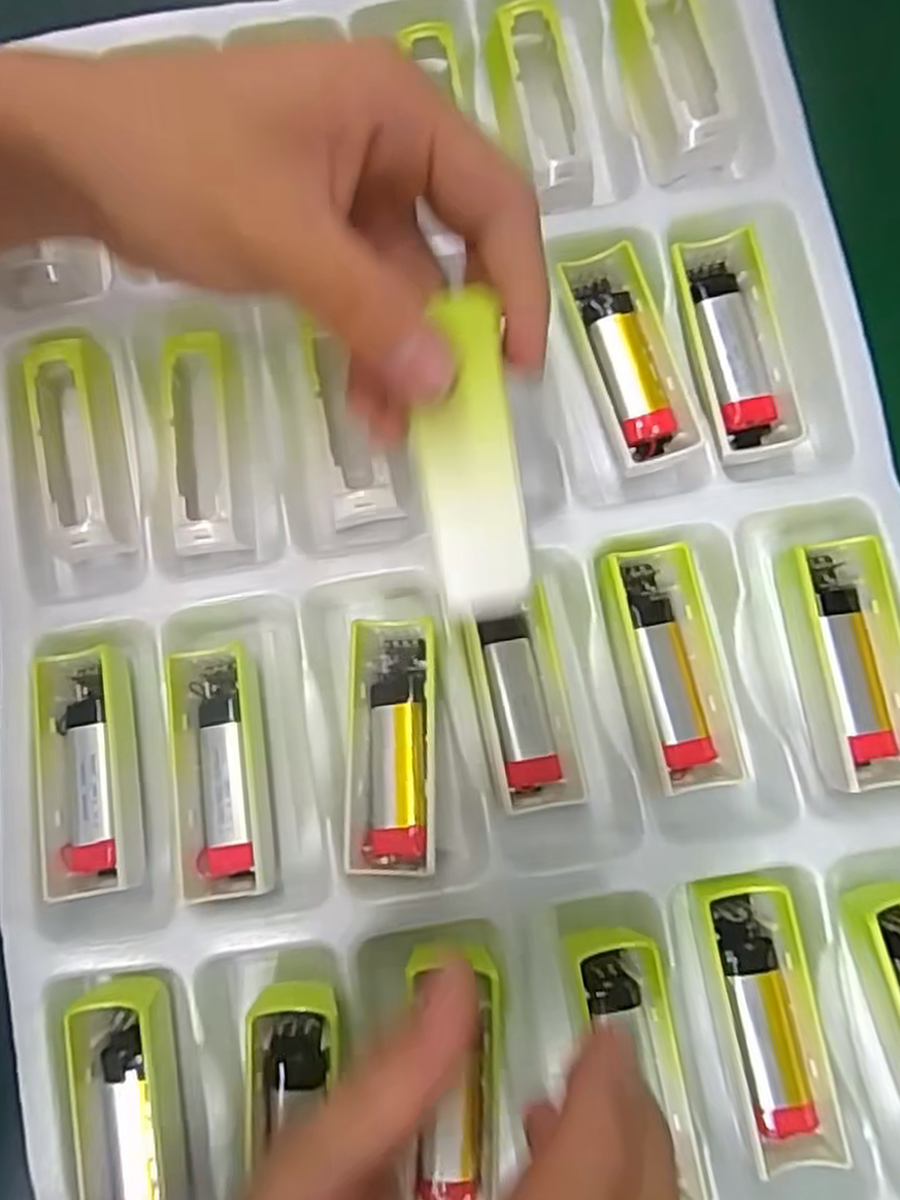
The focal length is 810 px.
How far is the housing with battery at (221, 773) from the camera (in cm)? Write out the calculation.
Endpoints: (209, 648), (231, 898)
Real size ≈ 8.4 cm
Apparent size = sqrt((231 - 209)^2 + (898 - 648)^2) = 251 px
Depth = focal length * real size / apparent size = 810 * 8.4 / 251 = 27.1 cm
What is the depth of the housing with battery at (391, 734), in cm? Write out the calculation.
Endpoints: (392, 622), (389, 875)
Real size ≈ 8.2 cm
Apparent size = sqrt((392 - 389)^2 + (875 - 622)^2) = 253 px
Depth = focal length * real size / apparent size = 810 * 8.2 / 253 = 26.3 cm
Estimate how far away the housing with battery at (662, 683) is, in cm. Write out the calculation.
Endpoints: (641, 548), (700, 787)
Real size ≈ 8.3 cm
Apparent size = sqrt((700 - 641)^2 + (787 - 548)^2) = 246 px
Depth = focal length * real size / apparent size = 810 * 8.3 / 246 = 27.3 cm
